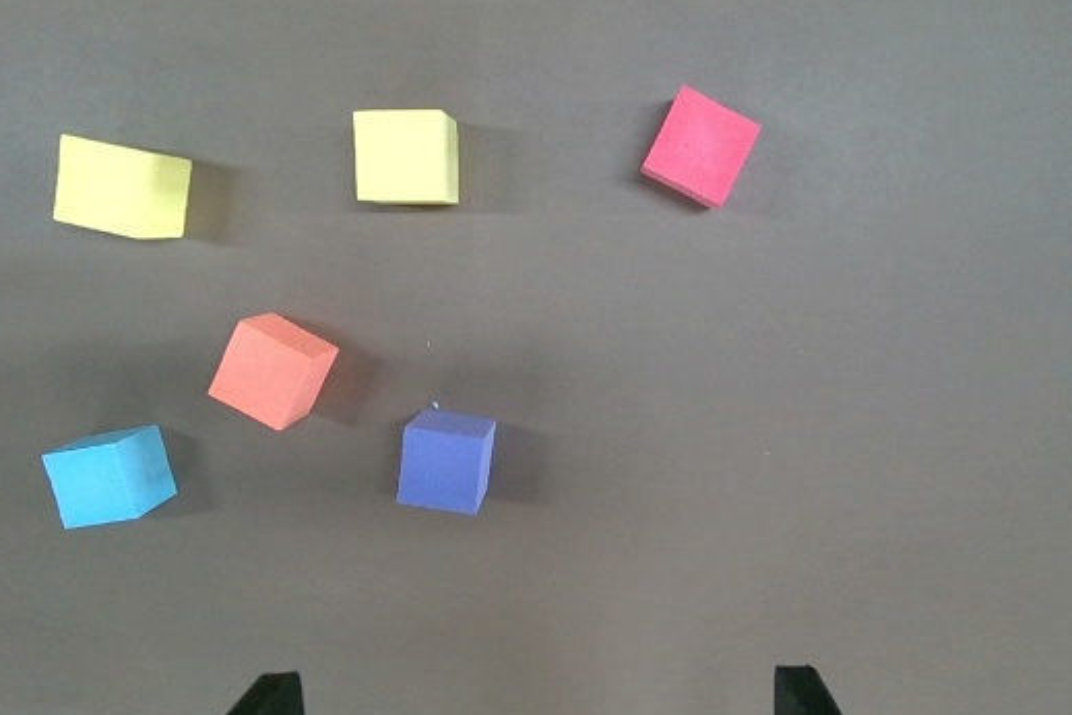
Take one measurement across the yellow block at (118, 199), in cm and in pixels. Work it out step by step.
Actual size: about 5.9 cm
Opposite edges: (112, 231), (129, 148)
Apparent size = sqrt((129 - 112)^2 + (231 - 148)^2) = 85 px
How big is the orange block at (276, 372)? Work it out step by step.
Actual size: about 7.0 cm
Opposite edges: (228, 348), (317, 392)
Apparent size = sqrt((317 - 228)^2 + (392 - 348)^2) = 99 px
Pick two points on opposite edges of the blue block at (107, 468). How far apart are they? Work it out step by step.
Actual size: about 6.8 cm
Opposite edges: (98, 434), (122, 519)
Apparent size = sqrt((122 - 98)^2 + (519 - 434)^2) = 88 px
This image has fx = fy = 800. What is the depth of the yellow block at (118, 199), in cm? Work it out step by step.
Depth = focal length * actual size / apparent size = 800 * 5.9 / 85 = 55.5 cm
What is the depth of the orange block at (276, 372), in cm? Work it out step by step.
Depth = focal length * actual size / apparent size = 800 * 7.0 / 99 = 56.6 cm
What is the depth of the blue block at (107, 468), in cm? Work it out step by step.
Depth = focal length * actual size / apparent size = 800 * 6.8 / 88 = 61.8 cm
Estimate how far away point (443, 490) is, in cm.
59.3
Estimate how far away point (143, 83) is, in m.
0.596
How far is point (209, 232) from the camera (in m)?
0.618
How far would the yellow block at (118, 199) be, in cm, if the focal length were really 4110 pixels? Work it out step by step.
Depth = focal length * actual size / apparent size = 4110 * 5.9 / 85 = 285.3 cm
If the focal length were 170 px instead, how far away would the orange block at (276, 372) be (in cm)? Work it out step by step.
Depth = focal length * actual size / apparent size = 170 * 7.0 / 99 = 12.0 cm
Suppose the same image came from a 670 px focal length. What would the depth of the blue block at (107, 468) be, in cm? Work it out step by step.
Depth = focal length * actual size / apparent size = 670 * 6.8 / 88 = 51.8 cm
